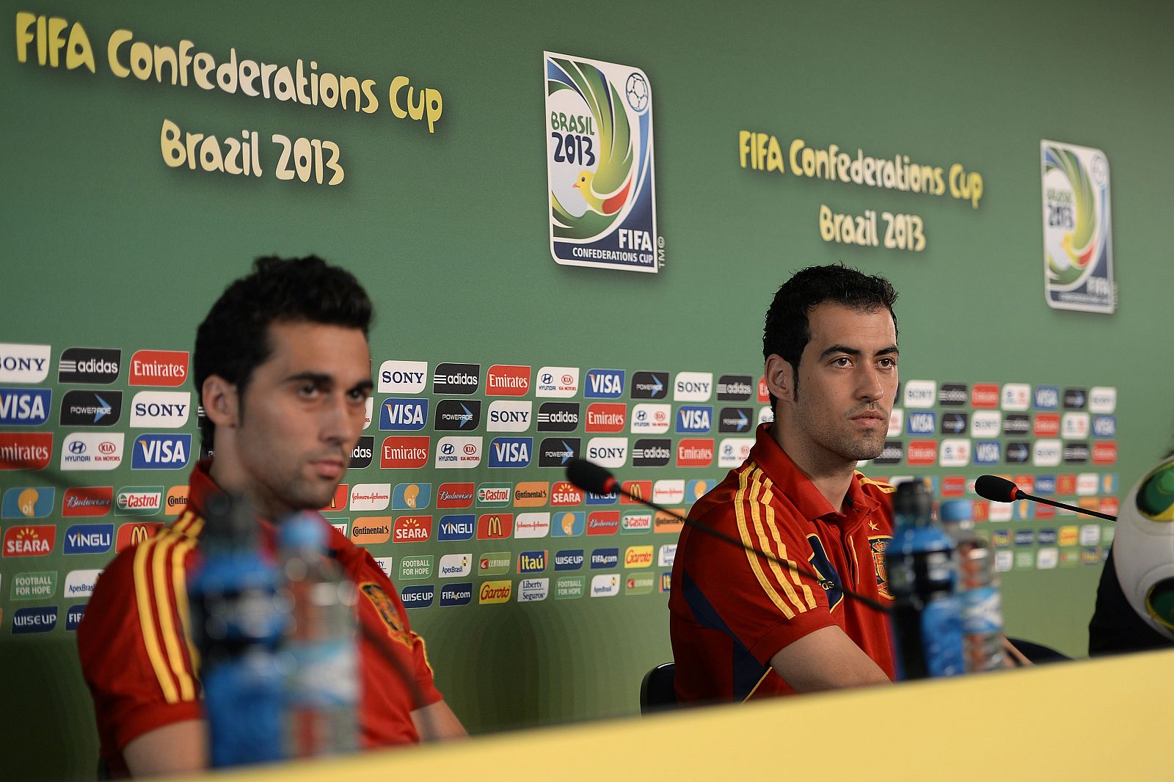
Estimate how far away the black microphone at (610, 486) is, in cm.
351.1
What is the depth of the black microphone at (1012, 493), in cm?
374.8
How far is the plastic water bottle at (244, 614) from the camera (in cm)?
296.9
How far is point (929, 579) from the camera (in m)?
3.209
